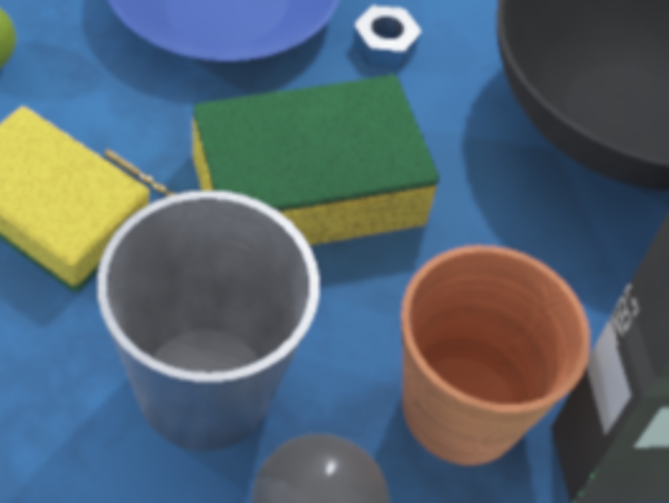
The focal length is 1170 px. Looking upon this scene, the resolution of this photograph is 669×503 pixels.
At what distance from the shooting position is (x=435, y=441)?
20.70 inches

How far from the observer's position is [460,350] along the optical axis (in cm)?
56.1

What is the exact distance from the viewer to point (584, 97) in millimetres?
665

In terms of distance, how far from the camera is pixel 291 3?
683 millimetres

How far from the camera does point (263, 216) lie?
493 millimetres

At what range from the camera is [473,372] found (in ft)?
1.842
